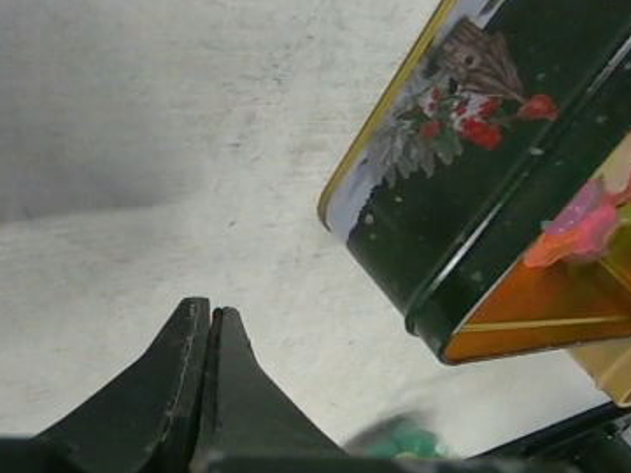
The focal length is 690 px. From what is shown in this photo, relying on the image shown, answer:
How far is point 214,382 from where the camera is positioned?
0.316 ft

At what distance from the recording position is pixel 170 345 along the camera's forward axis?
11.3 centimetres

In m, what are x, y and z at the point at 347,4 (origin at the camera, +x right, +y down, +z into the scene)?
(0.007, -0.051, 0.154)

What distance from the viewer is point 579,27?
153mm

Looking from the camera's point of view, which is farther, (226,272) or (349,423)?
(349,423)

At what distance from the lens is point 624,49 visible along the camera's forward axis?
14.7 cm

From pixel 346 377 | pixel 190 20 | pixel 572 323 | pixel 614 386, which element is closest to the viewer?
pixel 190 20

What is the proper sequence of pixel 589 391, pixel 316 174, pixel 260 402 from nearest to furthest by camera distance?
1. pixel 260 402
2. pixel 316 174
3. pixel 589 391

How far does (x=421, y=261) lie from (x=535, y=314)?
85 mm

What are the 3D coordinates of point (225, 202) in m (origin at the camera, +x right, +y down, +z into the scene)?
(-0.023, -0.009, 0.176)

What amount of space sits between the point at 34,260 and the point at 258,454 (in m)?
0.135

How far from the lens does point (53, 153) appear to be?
137 mm

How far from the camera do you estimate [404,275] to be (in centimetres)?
17.9

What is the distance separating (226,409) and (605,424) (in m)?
0.596

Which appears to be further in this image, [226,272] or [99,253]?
[226,272]

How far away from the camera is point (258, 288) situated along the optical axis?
0.210m

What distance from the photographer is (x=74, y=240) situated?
156mm

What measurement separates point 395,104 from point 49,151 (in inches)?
3.46

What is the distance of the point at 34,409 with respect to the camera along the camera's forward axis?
0.190m

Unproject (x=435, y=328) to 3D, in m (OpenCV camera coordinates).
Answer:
(0.029, 0.023, 0.174)

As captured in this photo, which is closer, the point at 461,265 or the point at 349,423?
the point at 461,265

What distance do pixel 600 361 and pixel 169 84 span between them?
9.88 inches

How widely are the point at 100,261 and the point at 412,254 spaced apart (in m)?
0.078
